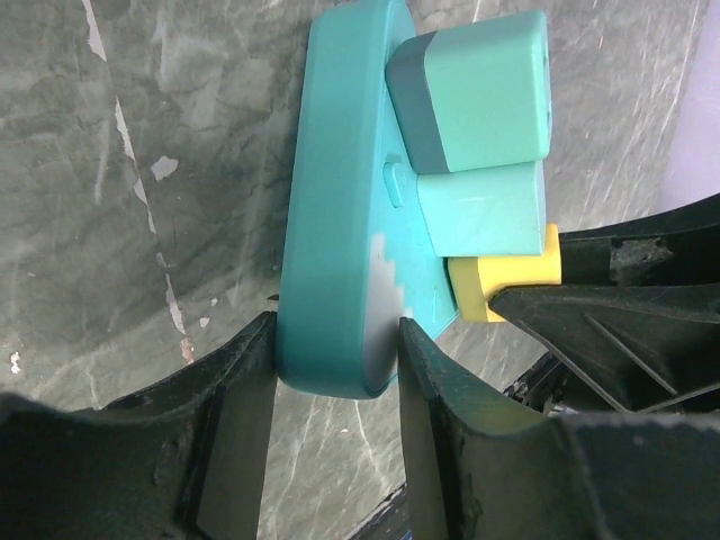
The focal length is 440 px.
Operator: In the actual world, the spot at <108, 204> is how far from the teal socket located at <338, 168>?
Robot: They're about 7.2cm apart.
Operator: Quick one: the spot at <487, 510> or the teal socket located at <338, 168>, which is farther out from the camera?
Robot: Probably the teal socket located at <338, 168>.
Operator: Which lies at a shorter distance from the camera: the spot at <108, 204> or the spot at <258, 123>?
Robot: It looks like the spot at <108, 204> is nearer.
